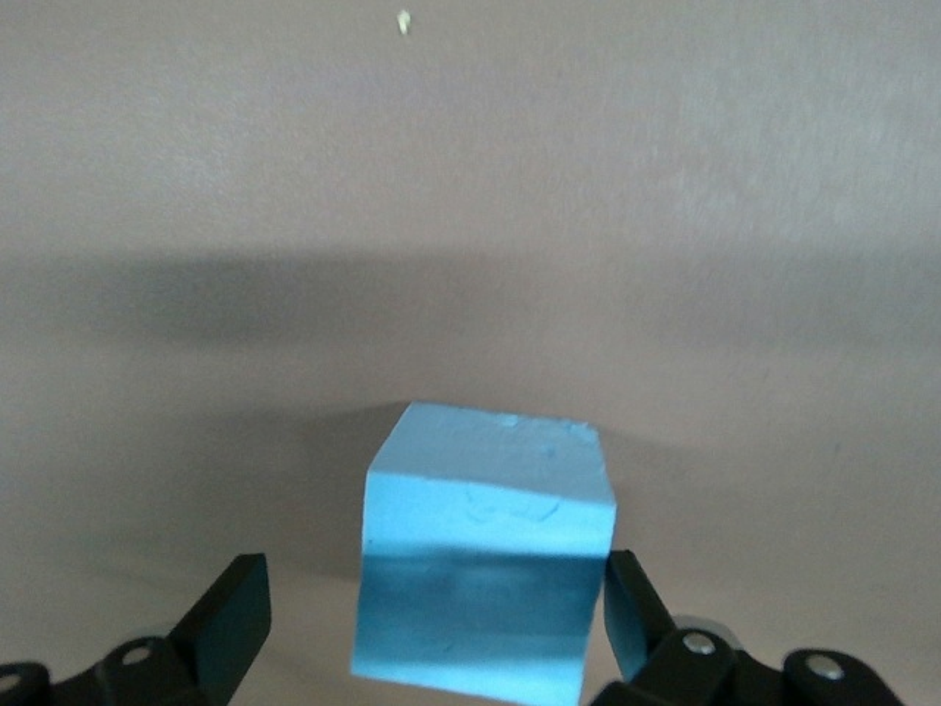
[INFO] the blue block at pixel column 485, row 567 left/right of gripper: right
